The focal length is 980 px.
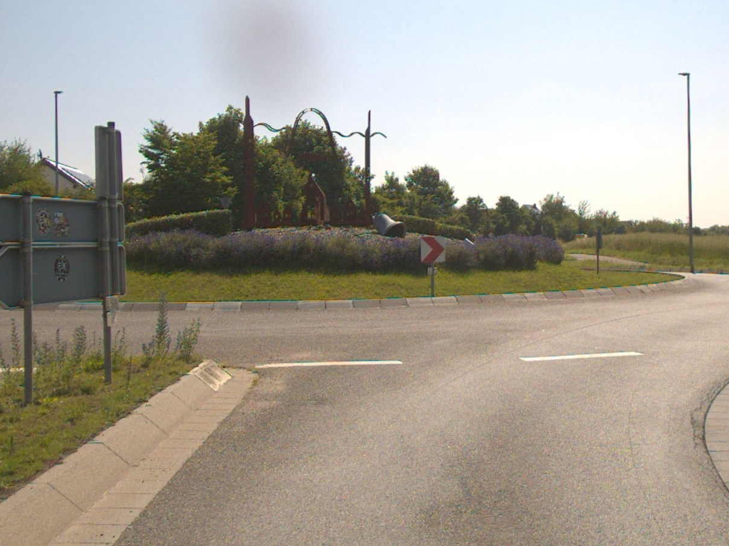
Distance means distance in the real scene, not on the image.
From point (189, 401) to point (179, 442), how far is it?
1.31 metres

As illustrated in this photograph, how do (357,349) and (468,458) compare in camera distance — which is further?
(357,349)

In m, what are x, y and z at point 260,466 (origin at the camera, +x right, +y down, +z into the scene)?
(-0.68, 1.22, 6.61)

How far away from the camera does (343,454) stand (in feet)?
22.4

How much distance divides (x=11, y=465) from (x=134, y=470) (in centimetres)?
80

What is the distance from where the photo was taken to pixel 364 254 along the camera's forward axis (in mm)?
22442

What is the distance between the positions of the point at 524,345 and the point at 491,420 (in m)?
4.58

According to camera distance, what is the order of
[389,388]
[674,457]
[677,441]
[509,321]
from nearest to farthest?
1. [674,457]
2. [677,441]
3. [389,388]
4. [509,321]

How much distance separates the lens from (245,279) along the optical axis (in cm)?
2134

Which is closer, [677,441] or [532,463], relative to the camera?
[532,463]

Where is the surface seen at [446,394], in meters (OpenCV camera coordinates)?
(0.77, 1.09, 9.17)

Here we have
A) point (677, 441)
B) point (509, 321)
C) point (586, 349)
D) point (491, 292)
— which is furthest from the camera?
point (491, 292)

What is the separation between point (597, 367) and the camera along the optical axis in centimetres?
1059

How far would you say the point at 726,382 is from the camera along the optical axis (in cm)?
969

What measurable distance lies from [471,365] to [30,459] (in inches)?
227

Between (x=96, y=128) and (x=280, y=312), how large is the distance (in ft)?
28.3

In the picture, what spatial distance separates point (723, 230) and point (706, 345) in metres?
49.2

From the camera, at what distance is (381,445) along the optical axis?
7184 mm

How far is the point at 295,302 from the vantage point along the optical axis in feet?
59.4

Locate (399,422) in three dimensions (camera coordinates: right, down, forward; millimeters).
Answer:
(276, 1128, 7779)

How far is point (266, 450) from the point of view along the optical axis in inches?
272

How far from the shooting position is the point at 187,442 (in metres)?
7.24

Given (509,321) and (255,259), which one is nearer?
(509,321)
